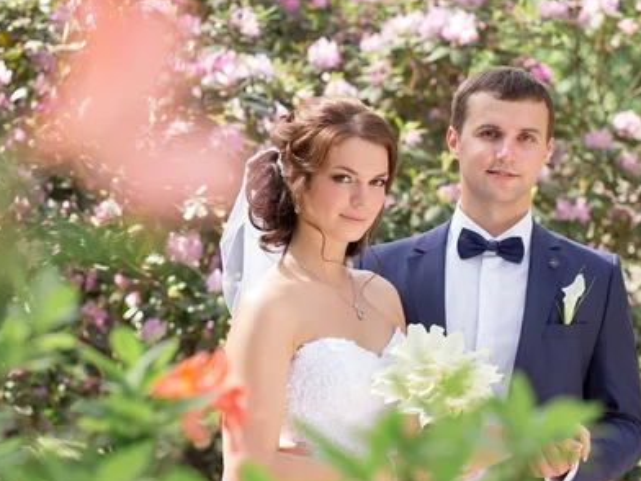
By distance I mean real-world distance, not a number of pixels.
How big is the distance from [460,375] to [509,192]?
8.14 feet

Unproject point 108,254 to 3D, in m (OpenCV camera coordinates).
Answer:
(-0.17, 0.01, 1.11)

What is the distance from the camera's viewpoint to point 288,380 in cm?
302

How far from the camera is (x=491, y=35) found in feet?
19.6

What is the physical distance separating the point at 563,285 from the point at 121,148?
182cm

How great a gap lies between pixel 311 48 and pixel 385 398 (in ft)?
10.4

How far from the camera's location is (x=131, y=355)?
908 mm

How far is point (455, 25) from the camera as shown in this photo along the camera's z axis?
566 cm

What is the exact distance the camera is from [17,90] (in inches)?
204

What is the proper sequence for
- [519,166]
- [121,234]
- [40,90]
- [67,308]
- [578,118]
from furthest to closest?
1. [578,118]
2. [40,90]
3. [519,166]
4. [121,234]
5. [67,308]

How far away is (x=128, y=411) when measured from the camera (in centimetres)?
89

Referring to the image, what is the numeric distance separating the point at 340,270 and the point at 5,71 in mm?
2247

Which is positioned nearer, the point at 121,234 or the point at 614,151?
the point at 121,234

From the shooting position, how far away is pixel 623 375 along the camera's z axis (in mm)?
3307

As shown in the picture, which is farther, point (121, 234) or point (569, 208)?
point (569, 208)

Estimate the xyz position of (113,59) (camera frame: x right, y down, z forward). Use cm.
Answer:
(-74, -65, 486)

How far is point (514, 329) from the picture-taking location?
337cm

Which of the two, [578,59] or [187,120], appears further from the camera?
[578,59]

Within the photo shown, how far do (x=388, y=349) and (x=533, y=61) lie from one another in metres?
3.09

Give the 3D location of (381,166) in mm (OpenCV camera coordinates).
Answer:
(142, -172, 3133)

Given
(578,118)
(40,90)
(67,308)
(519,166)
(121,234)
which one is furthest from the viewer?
(578,118)

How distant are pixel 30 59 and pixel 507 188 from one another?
102 inches

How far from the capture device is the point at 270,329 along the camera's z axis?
9.70 ft
